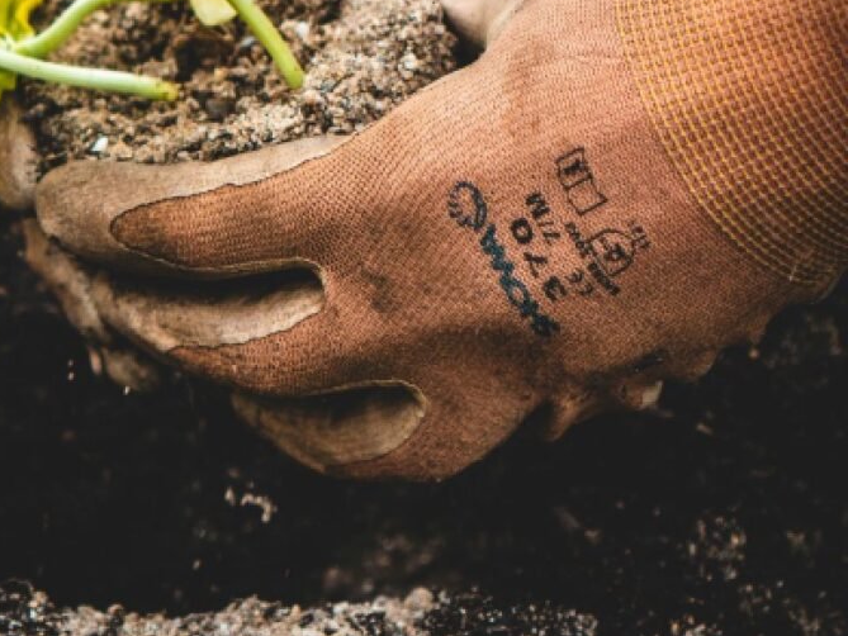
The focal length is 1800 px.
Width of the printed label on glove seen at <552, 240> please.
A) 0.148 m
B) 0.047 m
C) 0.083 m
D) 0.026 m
B
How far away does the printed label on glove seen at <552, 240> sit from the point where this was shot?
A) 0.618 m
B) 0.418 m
B
